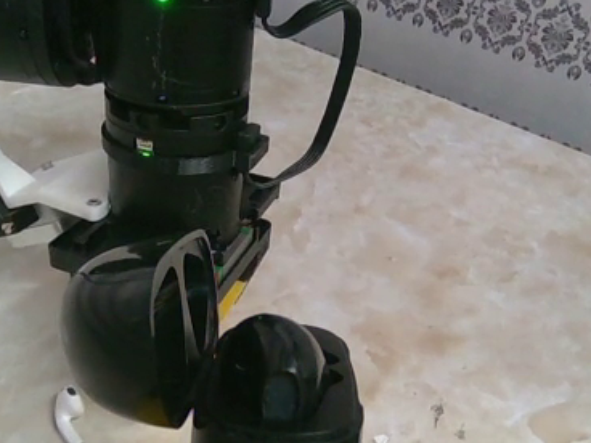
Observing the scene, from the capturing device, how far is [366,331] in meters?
0.377

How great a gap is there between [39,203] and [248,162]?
0.106 meters

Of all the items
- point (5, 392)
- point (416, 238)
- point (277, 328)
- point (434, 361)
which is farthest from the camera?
point (416, 238)

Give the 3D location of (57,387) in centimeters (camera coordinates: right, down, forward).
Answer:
(-12.1, 8.4, 30.9)

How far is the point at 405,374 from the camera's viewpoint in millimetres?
353

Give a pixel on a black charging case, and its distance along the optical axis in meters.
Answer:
(275, 437), 0.066 meters

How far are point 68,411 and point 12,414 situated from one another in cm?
2.8

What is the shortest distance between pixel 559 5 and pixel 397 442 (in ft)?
1.686

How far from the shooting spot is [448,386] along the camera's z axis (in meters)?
0.351

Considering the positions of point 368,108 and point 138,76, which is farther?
point 368,108

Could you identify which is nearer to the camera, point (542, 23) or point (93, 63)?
point (93, 63)

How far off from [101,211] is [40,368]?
0.108 m

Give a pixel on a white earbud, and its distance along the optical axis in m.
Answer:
(69,419), 0.292 m

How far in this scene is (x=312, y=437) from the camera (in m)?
0.067

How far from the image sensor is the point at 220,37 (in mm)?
222

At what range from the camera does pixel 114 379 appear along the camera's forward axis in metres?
0.068

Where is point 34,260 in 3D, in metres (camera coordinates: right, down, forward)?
(-0.161, 0.024, 0.382)

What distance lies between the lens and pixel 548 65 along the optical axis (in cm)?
68.0

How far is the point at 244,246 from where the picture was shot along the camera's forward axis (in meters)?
0.278
